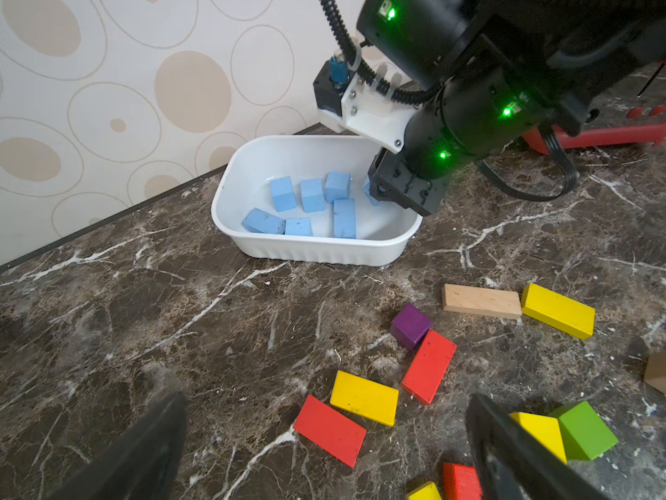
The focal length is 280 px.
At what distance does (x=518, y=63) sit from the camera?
5.88 inches

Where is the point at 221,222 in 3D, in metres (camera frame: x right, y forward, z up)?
(-0.130, 0.322, 0.030)

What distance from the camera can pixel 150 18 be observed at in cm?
32.9

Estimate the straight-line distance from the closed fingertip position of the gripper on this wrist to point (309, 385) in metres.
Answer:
0.203

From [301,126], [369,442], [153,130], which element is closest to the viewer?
[369,442]

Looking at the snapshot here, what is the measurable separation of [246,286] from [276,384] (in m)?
0.116

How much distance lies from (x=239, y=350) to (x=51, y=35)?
38.2 centimetres

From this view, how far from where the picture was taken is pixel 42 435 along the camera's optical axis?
0.895 feet

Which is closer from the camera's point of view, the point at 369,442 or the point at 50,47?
the point at 369,442

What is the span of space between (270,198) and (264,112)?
0.167 meters

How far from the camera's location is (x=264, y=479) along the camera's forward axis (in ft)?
0.802

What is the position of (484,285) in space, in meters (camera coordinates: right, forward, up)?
(0.173, 0.325, -0.038)

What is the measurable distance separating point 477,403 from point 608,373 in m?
0.289

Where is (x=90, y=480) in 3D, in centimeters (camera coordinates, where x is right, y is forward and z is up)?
(-5.3, 5.9, -4.7)

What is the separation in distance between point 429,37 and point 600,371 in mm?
321

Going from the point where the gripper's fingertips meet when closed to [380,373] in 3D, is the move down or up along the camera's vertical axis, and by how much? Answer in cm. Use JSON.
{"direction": "down", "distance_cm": 6.7}

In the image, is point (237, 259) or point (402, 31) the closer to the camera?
point (402, 31)

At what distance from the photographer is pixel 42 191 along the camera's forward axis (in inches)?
14.98

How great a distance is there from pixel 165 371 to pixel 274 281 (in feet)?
0.477

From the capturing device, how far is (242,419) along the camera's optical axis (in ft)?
0.885

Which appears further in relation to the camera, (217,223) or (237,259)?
(237,259)

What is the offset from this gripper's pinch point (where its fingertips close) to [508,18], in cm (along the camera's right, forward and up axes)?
(8.8, 4.4, 15.7)

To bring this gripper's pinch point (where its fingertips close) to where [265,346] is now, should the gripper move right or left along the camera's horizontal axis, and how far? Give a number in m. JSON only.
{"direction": "left", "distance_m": 0.072}

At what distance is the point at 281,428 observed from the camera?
0.866 ft

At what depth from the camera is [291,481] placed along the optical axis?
24.3cm

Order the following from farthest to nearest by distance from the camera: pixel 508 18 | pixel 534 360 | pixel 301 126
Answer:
pixel 301 126 → pixel 534 360 → pixel 508 18

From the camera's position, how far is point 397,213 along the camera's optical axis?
38.2 cm
